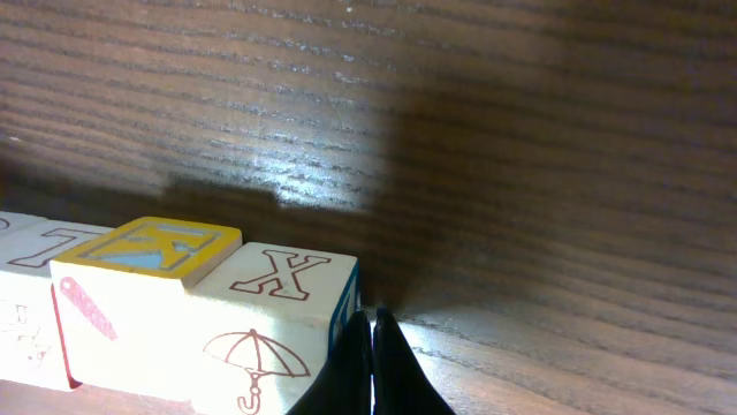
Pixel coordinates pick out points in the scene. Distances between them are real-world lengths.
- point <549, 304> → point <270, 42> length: 93 millimetres
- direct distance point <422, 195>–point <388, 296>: 29 millimetres
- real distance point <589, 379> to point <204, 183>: 114 millimetres
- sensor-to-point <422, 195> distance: 90 millimetres
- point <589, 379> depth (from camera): 98 millimetres
